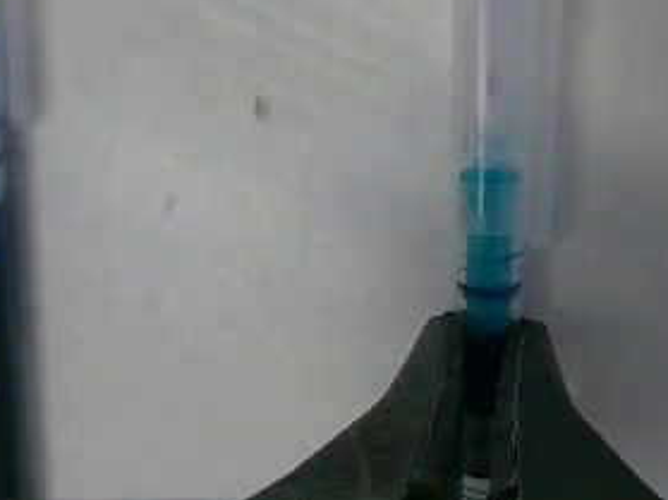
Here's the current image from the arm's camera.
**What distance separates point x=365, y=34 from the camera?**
13.7 cm.

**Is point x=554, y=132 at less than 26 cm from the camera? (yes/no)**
Yes.

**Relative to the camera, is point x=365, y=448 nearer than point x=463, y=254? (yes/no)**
Yes.

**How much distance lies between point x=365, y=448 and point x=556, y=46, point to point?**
6.7 cm.

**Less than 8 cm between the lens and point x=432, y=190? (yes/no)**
No.

